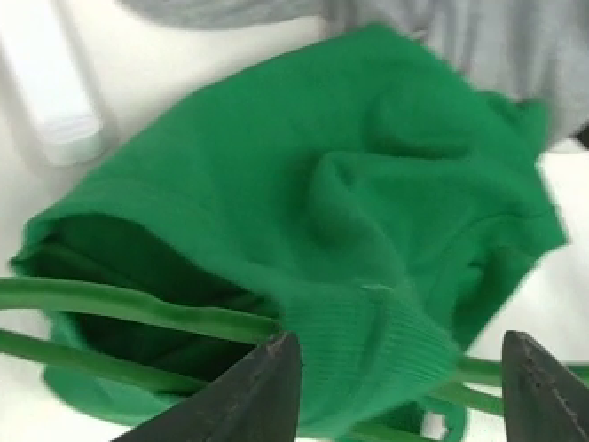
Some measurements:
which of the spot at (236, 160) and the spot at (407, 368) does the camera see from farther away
The spot at (236, 160).
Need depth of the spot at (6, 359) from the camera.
~35 centimetres.
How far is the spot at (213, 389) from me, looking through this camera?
~11 centimetres.
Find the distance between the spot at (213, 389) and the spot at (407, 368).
~8 centimetres.
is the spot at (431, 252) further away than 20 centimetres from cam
Yes.
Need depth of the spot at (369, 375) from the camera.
~18 centimetres.
